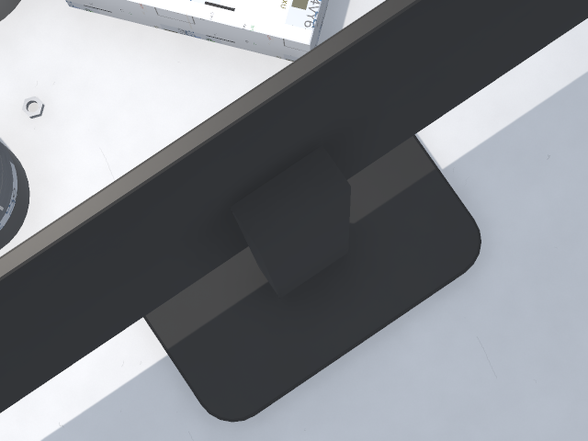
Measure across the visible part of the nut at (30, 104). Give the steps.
Actual size ≈ 1.5 cm
Edges: (25, 99), (40, 115)
Apparent size = √((40 − 25)² + (115 − 99)²) = 22 px
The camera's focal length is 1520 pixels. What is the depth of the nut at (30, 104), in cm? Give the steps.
Depth = focal length × actual size ÷ apparent size = 1520 × 1.5 ÷ 22 = 103.6 cm
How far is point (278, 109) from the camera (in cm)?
62.3
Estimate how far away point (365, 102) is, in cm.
72.5
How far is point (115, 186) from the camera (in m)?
0.596
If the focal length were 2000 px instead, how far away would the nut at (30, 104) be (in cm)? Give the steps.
Depth = focal length × actual size ÷ apparent size = 2000 × 1.5 ÷ 22 = 136.4 cm
